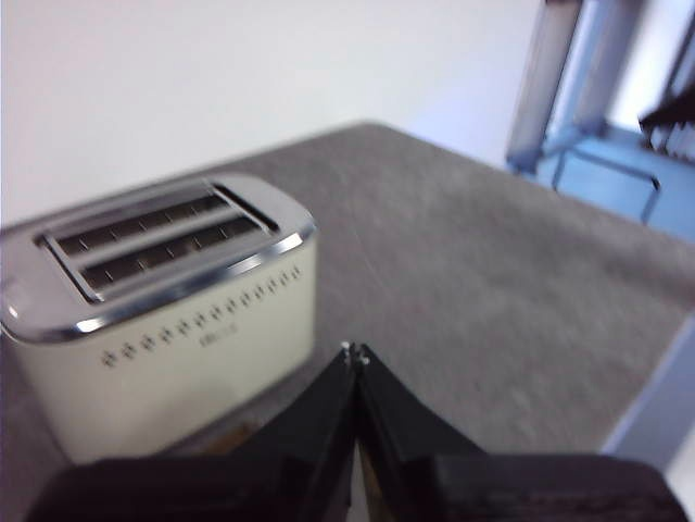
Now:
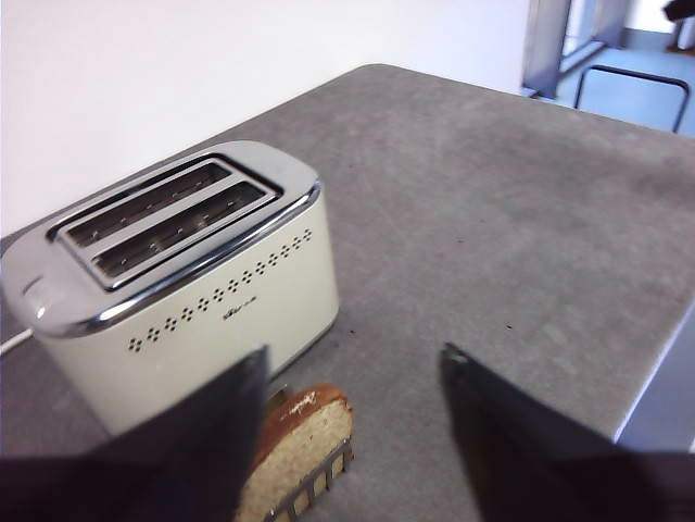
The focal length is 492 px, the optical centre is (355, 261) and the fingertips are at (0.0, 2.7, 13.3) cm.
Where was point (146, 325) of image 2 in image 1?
[124, 342]
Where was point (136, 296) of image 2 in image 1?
[119, 311]
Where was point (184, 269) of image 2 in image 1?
[170, 291]
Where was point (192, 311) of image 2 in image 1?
[173, 334]
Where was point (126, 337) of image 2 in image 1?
[102, 351]
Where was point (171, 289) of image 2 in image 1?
[154, 309]
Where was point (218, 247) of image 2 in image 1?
[207, 273]
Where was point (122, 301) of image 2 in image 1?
[103, 315]
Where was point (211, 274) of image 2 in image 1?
[197, 299]
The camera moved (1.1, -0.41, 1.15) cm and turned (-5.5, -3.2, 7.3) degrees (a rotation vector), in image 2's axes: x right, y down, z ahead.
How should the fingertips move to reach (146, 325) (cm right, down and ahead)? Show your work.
Match in image 1: (124, 342)
Lens distortion: small
With the camera's turn undone = (124, 342) rotated by (5.5, 3.2, -7.3) degrees = (168, 319)
Disparity in x = 168 − 146 = 22 px
Pixels from centre = 168 − 355 = -187 px
Depth = (focal length × move right − pixels from centre × move ahead) / disparity = (492 × 1.1 − (-187) × 1.15) / 22 = (541.2 − (-215.05)) / 22 = 756.25 / 22 = 34.4 cm
Right of the camera = (x − centre x) × depth / focal length = (146 − 355) × 34.4 / 492 = -14.6 cm
Down from the camera = (y − centre y) × depth / focal length = (325 − 261) × 34.4 / 492 = 4.5 cm
Offset = (right, down, depth) − fingertips = (-14.6, 4.5, 34.4) − (0.0, 2.7, 13.3) = (-14.6, 1.8, 21.1) cm
Between the fingers? no
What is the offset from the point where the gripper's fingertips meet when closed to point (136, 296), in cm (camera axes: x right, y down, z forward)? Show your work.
Match in image 1: (119, 311)
Lens distortion: small
With the camera's turn undone = (119, 311) rotated by (5.5, 3.2, -7.3) degrees = (159, 290)
Disparity in x = 159 − 136 = 23 px
Pixels from centre = 159 − 355 = -196 px
Depth = (focal length × move right − pixels from centre × move ahead) / disparity = (492 × 1.1 − (-196) × 1.15) / 23 = (541.2 − (-225.4)) / 23 = 766.6 / 23 = 33.3 cm
Right of the camera = (x − centre x) × depth / focal length = (136 − 355) × 33.3 / 492 = -14.8 cm
Down from the camera = (y − centre y) × depth / focal length = (296 − 261) × 33.3 / 492 = 2.4 cm
Offset = (right, down, depth) − fingertips = (-14.8, 2.4, 33.3) − (0.0, 2.7, 13.3) = (-14.8, -0.3, 20.0) cm
Between the fingers? no
